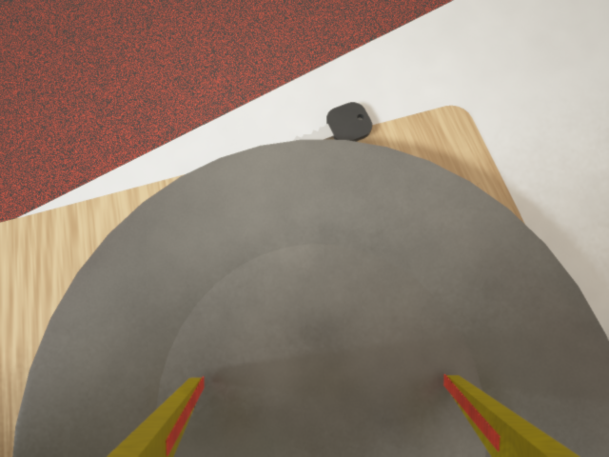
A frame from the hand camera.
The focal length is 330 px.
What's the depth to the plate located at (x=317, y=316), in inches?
6.3 inches
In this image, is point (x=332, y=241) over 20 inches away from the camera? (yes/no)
No
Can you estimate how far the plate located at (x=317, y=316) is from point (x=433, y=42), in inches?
7.2 inches
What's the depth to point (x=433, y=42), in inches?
8.3 inches
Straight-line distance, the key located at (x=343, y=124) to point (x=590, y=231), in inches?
5.5 inches
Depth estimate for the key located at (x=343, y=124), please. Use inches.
7.5 inches
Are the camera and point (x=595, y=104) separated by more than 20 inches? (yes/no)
No
